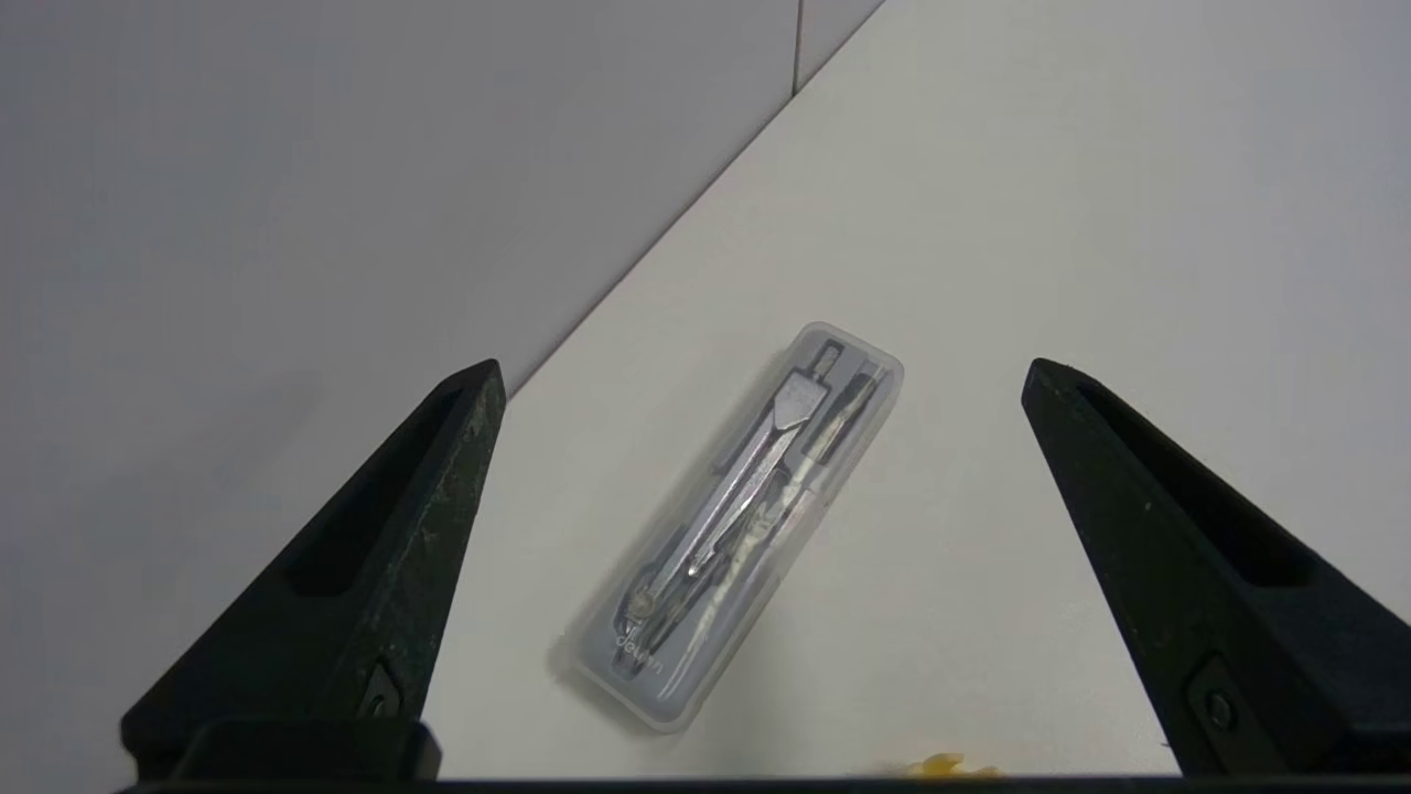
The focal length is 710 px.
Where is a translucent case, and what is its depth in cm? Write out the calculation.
Pixel: (674, 615)
Endpoints: (617, 698), (857, 338)
Size in pixels = sqrt((857 - 617)**2 + (698 - 338)**2) = 433 px
Physical size ~ 13.4 cm
Depth = focal length * physical size / size in pixels = 710 * 13.4 / 433 = 22.0 cm
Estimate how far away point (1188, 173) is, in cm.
29.4
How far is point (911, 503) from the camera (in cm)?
22.6
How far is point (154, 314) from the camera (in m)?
0.135
